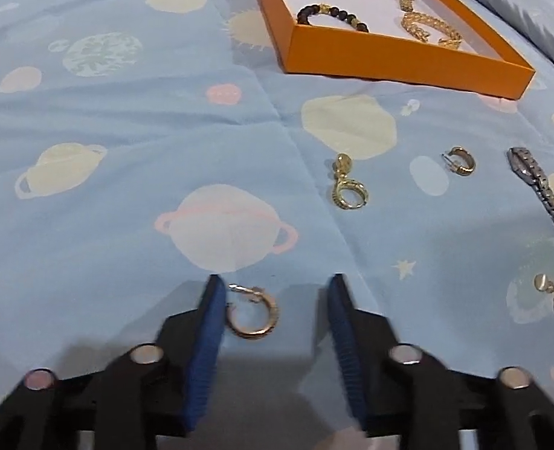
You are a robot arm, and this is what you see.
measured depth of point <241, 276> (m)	0.134
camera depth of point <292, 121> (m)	0.185
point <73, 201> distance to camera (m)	0.138
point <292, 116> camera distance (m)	0.187
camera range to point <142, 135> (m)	0.163
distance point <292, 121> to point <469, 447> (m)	0.169
